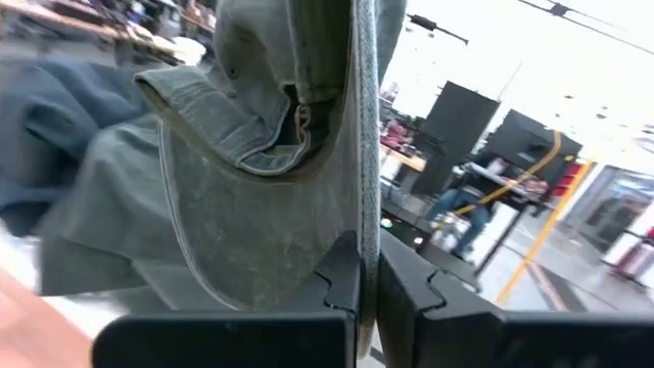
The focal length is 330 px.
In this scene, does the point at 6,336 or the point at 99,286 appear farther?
the point at 6,336

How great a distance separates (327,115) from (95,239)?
18.9 cm

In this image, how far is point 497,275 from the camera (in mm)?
3183

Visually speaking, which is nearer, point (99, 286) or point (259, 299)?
point (259, 299)

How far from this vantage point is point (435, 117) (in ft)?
9.76

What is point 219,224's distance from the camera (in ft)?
0.61

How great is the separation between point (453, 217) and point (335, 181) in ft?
9.94

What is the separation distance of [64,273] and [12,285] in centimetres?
24.2

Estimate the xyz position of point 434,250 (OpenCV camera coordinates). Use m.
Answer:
(0.934, 0.566, 2.869)

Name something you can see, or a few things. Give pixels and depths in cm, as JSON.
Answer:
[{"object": "grey-green hat", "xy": [363, 194], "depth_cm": 8.8}]

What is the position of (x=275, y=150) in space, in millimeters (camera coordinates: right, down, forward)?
(-27, -18, 169)

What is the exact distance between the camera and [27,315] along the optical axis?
1.139 ft

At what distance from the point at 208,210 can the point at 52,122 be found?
0.14m

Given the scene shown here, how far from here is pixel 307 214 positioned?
0.15 metres

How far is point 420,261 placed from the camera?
0.08 m

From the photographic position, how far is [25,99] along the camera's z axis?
0.23 meters

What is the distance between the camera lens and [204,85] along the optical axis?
0.19 m

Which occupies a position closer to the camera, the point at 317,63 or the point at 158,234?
the point at 317,63
